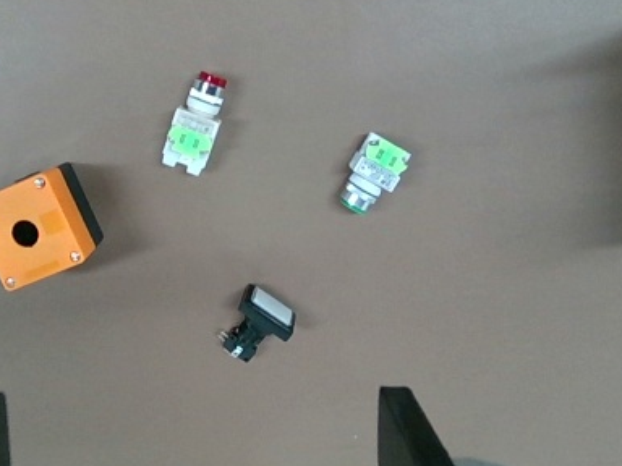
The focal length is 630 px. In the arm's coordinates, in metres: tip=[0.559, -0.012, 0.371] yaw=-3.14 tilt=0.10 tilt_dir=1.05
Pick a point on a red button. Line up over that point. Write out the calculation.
Red button: pixel (193, 135)
Where the gripper would land: (247, 162)
Gap right in the picture ≈ -0.042 m
Gap up in the picture ≈ 0.028 m
Picture right, in the arm's axes = (cos(yaw), sin(yaw)) = (cos(-3.14), sin(-3.14)) = (-1.000, -0.002)
Picture up, in the arm's axes = (-sin(yaw), cos(yaw)) = (0.002, -1.000)
Move = gap right * picture right + gap up * picture up = -0.042 * (-1.000, -0.002) + 0.028 * (0.002, -1.000) = (0.042, -0.028) m
New position = tip + move = (0.559, -0.012) + (0.042, -0.028) = (0.601, -0.040) m
Distance to move = sqrt(0.042^2 + (-0.028)^2) = 0.050 m
Lined up already (within 0.02 m)? 0.050 >= 0.02, so no
